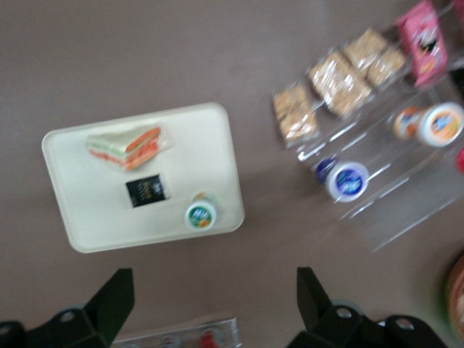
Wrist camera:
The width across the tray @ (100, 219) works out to 0.270 metres.
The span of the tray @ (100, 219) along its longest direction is 0.387 metres.
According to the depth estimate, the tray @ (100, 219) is 0.598 metres from the camera.
